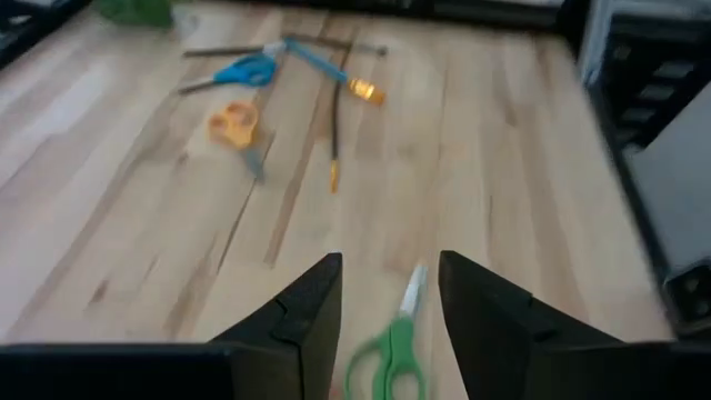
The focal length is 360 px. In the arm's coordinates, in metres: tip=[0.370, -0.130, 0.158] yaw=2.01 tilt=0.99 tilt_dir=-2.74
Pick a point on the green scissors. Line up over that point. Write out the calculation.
Green scissors: pixel (388, 350)
Going straight down, the gripper lands at: (363, 379)
Gap right in the image ≈ 0.019 m
Gap up in the image ≈ 0.019 m
Image right, in the arm's axes = (cos(yaw), sin(yaw)) = (cos(2.01), sin(2.01)) = (-0.425, 0.905)
Image up, in the arm's axes = (-sin(yaw), cos(yaw)) = (-0.905, -0.425)
Move = gap right * image right + gap up * image up = 0.019 * (-0.425, 0.905) + 0.019 * (-0.905, -0.425) = (-0.025, 0.009) m
Goal = tip + move = (0.370, -0.130) + (-0.025, 0.009) = (0.345, -0.121) m
Distance to move = sqrt((-0.025)^2 + 0.009^2) = 0.027 m
Lined up before the move (within 0.02 m)? 0.027 >= 0.02, so no
